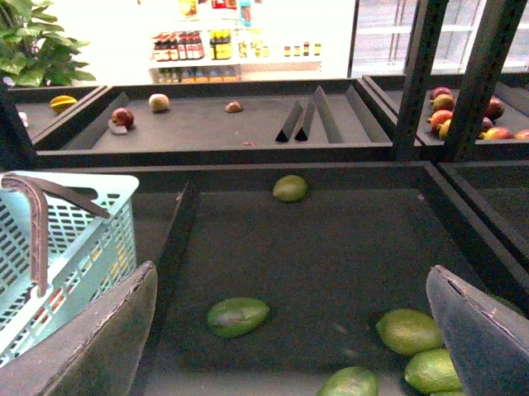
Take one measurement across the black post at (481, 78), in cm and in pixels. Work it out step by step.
Actual size ≈ 6.8 cm
Edge pixels: (465, 74), (495, 83)
Size in the image = √((495 − 465)² + (83 − 74)²) = 31 px
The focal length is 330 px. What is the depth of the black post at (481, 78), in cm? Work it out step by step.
Depth = focal length × actual size ÷ size in the image = 330 × 6.8 ÷ 31 = 72.4 cm
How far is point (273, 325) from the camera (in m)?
0.541
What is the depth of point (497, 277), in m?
0.572
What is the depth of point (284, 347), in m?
0.508
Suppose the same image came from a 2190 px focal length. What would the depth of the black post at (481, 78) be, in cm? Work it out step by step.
Depth = focal length × actual size ÷ size in the image = 2190 × 6.8 ÷ 31 = 480.4 cm
